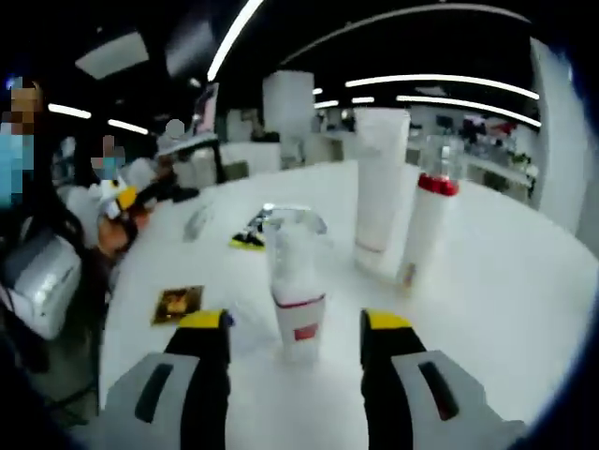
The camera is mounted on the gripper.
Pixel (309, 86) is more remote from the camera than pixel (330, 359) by 3832 mm.
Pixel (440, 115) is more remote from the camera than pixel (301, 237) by 3132 mm.
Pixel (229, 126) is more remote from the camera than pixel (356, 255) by 4171 mm.
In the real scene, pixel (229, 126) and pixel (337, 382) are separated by 5329 mm, point to point.
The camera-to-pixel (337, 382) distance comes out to 119 mm.
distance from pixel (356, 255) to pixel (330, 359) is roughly 139 mm
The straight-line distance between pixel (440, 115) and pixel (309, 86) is 3245 mm.
